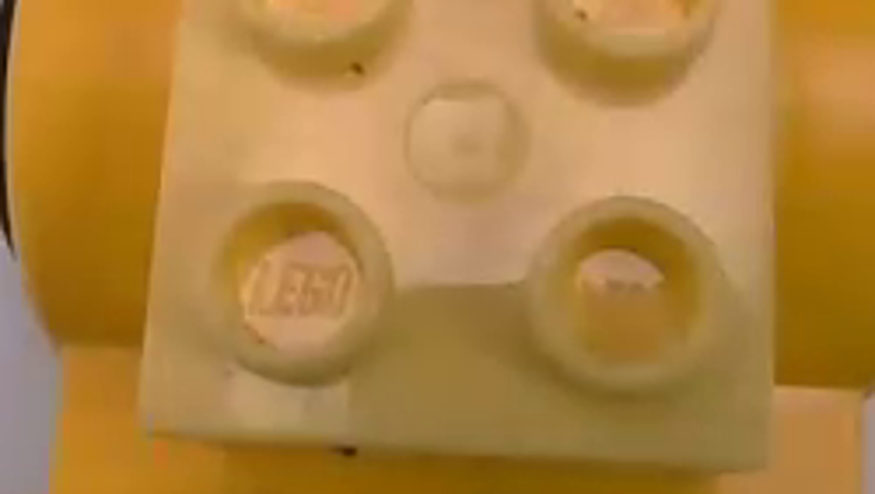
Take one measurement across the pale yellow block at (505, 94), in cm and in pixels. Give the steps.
Real span ≈ 3.1 cm
Edges: (177, 76), (771, 110)
Apparent span = √((771 − 177)² + (110 − 76)²) = 595 px
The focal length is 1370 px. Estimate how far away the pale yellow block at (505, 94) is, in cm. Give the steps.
Distance from the camera = focal length × real span / apparent span = 1370 × 3.1 / 595 = 7.1 cm
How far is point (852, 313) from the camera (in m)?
0.081
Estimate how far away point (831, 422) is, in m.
0.085
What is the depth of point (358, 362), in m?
0.069
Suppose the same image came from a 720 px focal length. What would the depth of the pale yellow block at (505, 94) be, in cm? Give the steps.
Distance from the camera = focal length × real span / apparent span = 720 × 3.1 / 595 = 3.8 cm
